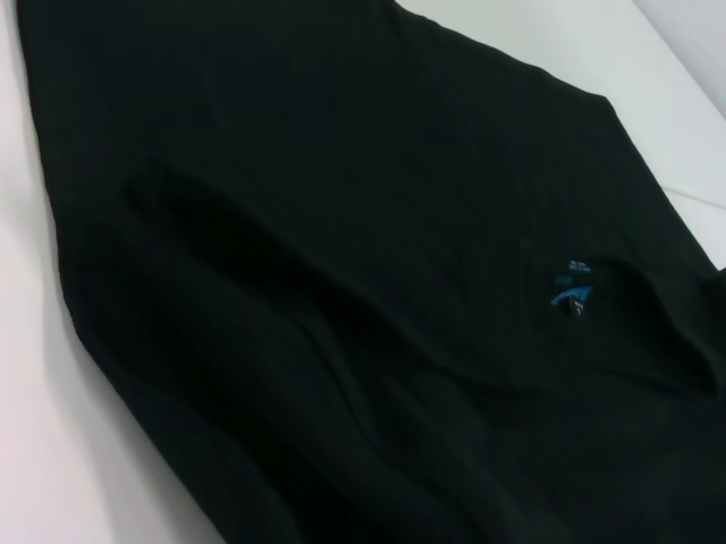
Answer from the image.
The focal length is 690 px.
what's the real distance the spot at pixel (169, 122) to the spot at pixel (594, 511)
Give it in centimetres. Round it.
24 cm

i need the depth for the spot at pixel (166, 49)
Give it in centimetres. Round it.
31 cm

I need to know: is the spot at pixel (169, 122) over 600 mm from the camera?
nope

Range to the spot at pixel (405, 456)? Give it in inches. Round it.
9 in

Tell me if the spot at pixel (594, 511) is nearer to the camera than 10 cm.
nope

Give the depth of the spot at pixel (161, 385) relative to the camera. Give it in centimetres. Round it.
21 cm

